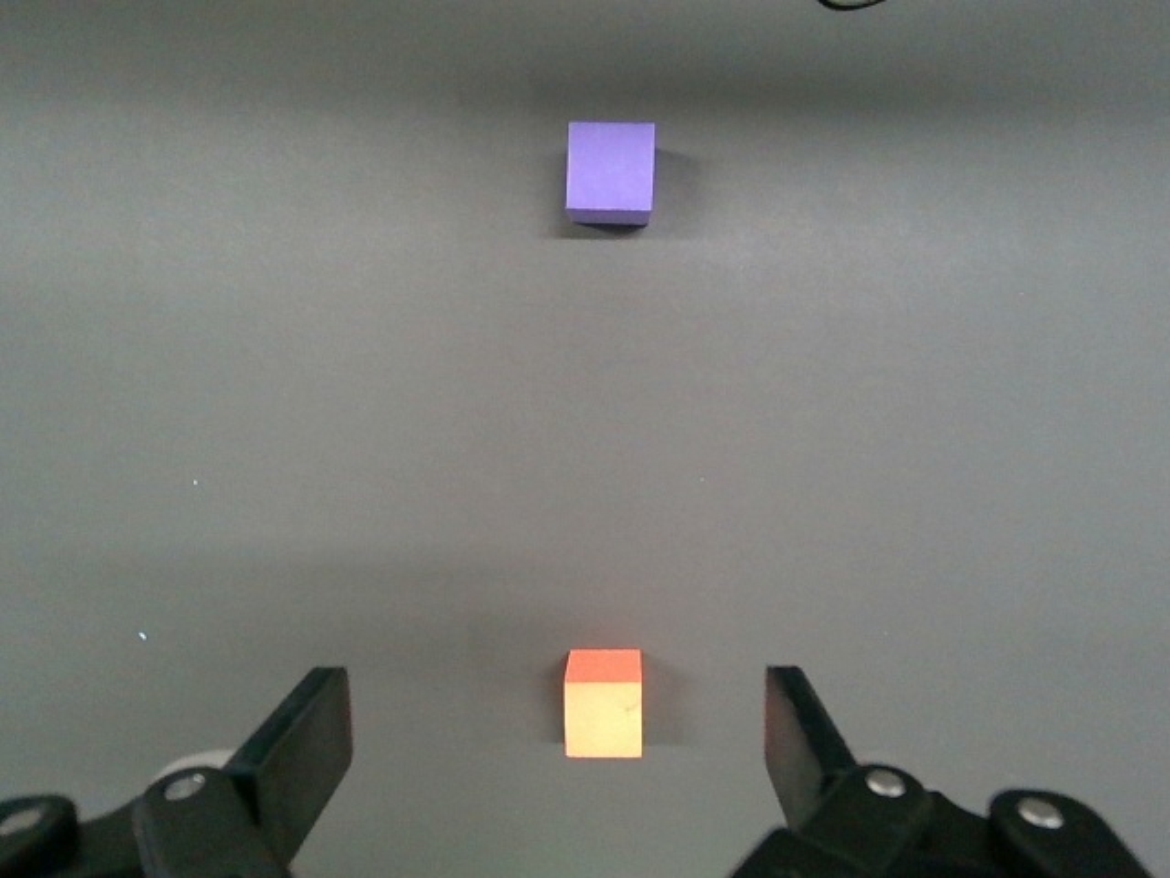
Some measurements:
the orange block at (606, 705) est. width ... 62 millimeters
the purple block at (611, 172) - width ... 64 millimeters
